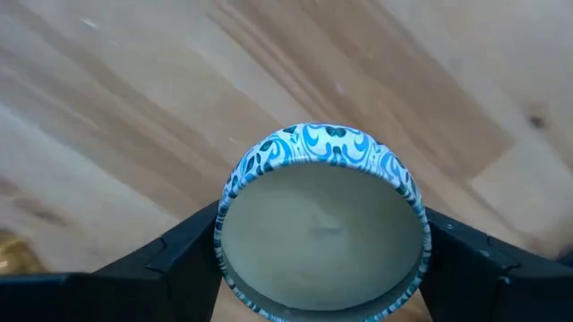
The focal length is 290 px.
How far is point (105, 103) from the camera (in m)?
0.153
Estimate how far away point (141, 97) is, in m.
0.151
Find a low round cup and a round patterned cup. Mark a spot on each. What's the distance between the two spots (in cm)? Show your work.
Low round cup: pixel (337, 148), depth ≈ 6.8 cm
Round patterned cup: pixel (323, 242), depth ≈ 8.4 cm
Difference across the image ≈ 2.7 cm
Depth difference = 8.4 - 6.8 = 1.6 cm
Distance = sqrt(difference across the image^2 + depth difference^2) = sqrt(2.7^2 + 1.6^2) = 3.1 cm
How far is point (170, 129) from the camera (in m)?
0.158
